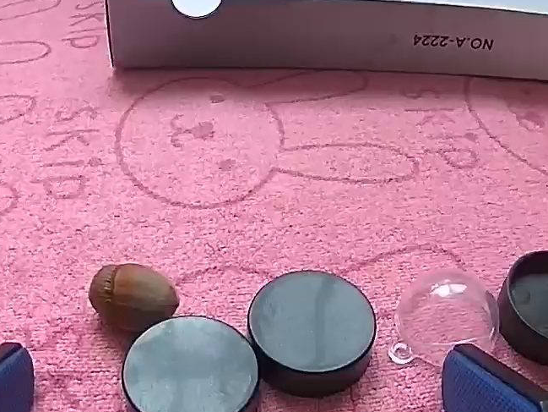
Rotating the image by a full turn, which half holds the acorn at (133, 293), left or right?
Left
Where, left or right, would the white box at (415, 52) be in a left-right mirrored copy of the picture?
Left
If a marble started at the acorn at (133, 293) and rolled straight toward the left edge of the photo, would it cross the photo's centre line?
No
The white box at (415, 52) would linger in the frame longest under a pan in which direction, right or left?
Right
